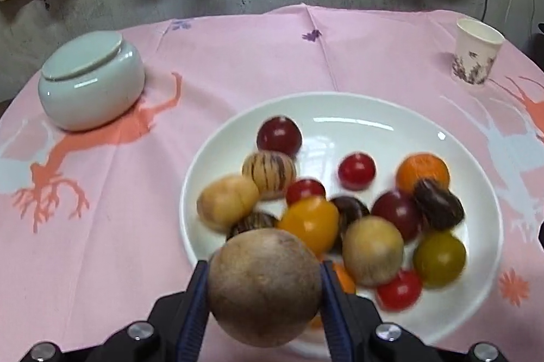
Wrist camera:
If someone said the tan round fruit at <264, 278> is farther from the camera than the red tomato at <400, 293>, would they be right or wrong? wrong
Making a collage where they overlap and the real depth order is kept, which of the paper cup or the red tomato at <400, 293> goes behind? the paper cup
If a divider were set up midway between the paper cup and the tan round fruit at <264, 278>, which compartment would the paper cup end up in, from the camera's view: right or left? right
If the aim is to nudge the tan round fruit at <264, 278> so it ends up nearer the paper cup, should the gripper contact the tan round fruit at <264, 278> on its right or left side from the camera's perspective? left
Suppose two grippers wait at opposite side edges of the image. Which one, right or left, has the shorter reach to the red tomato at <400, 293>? right
